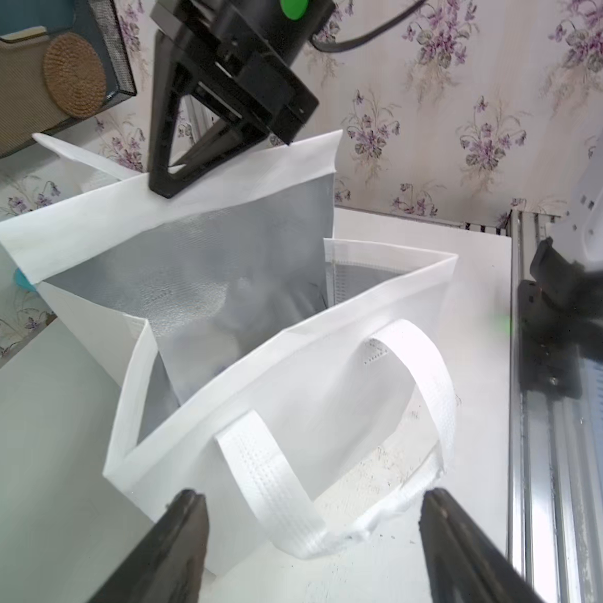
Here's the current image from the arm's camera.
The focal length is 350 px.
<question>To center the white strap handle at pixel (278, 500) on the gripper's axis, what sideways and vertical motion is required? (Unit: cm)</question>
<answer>Left: 1.8 centimeters, then down: 6.8 centimeters</answer>
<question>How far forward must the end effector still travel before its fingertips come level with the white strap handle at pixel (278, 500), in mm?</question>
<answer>50 millimeters</answer>
